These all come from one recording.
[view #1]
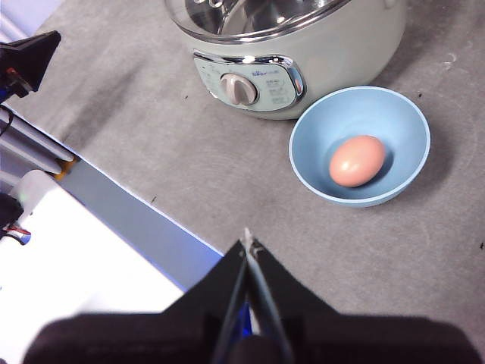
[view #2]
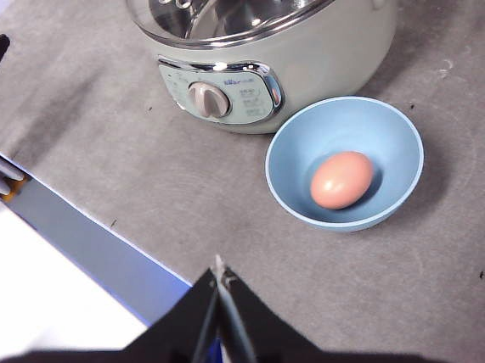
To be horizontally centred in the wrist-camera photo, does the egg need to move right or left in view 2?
Left
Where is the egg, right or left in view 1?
Right
